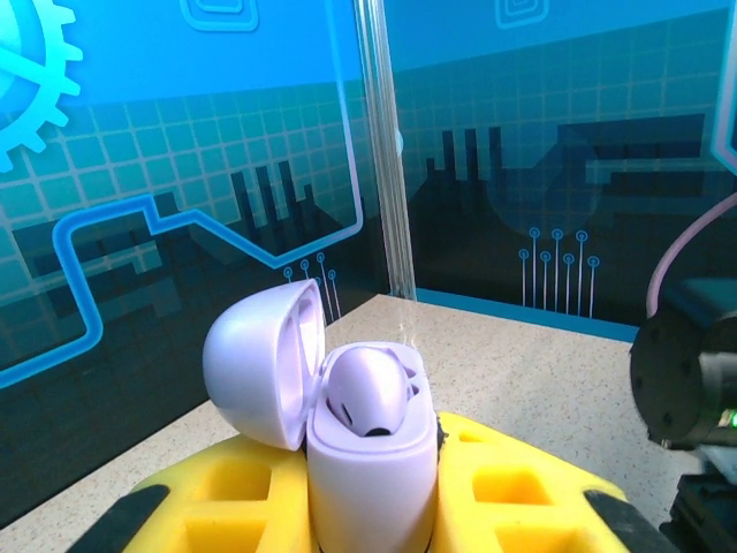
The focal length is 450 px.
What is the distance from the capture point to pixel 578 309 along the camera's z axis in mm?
729

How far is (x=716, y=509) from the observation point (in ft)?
0.76

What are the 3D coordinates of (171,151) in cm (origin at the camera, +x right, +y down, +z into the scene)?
(-24.7, -15.6, 55.8)

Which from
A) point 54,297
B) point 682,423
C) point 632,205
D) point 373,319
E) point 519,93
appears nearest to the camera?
point 682,423

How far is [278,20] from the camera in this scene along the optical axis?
2.130 feet

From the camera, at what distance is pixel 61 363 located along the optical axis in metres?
0.49

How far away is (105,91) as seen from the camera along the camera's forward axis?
494 millimetres

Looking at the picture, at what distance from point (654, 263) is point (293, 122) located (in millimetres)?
571

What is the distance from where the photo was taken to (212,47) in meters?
0.58

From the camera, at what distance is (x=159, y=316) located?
57.2 cm

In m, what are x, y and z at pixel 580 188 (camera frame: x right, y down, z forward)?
(0.314, -0.129, 0.658)

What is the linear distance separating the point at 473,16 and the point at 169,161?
0.49 metres

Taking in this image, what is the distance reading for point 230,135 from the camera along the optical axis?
618 mm

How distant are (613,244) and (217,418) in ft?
2.01

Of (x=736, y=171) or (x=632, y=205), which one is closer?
(x=736, y=171)

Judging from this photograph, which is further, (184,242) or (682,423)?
(184,242)

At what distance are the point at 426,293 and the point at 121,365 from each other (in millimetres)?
567
